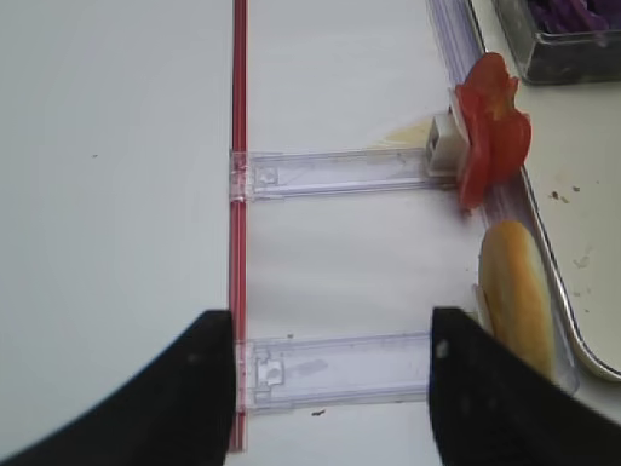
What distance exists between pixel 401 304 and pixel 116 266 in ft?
0.569

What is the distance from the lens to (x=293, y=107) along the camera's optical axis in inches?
17.14

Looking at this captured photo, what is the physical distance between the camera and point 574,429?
7.2 cm

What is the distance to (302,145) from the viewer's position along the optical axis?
415 mm

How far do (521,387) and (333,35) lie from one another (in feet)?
1.424

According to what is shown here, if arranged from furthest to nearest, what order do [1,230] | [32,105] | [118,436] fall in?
[32,105], [1,230], [118,436]

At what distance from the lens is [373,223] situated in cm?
38.0

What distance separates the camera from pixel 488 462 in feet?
0.269

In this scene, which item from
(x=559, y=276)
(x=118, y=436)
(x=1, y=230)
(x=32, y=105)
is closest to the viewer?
(x=118, y=436)

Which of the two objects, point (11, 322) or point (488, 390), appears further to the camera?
point (11, 322)

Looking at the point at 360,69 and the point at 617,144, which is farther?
the point at 360,69

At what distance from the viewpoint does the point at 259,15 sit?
1.606 feet

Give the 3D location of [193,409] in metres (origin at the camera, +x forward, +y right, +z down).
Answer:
(0.088, -0.017, 0.026)

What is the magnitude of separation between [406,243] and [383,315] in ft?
0.168

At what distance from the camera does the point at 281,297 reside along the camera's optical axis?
13.90 inches

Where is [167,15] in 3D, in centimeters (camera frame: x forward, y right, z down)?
(48.9, -11.7, -17.9)

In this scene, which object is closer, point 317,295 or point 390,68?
point 317,295

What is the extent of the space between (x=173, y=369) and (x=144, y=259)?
287 millimetres

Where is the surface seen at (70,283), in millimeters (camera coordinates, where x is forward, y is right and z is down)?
(361, -143, 30)

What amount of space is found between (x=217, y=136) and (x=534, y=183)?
21.9 cm

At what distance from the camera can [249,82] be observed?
1.474 ft

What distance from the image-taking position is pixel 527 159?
0.391 metres

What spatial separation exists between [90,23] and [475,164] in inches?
13.29
